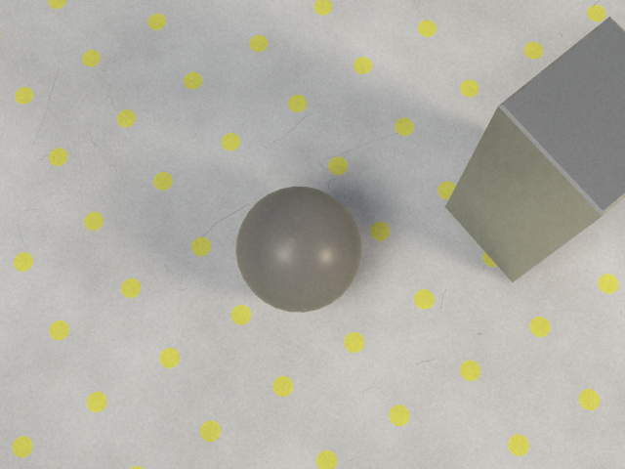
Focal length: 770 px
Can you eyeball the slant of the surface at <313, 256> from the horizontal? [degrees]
23 deg
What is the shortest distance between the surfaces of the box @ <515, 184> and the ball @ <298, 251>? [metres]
0.036 metres
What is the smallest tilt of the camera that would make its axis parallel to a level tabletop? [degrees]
77 deg
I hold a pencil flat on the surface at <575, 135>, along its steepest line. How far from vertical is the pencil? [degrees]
90 deg
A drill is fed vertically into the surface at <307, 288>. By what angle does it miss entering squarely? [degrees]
50 deg
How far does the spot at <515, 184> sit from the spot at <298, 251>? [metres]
0.069 metres
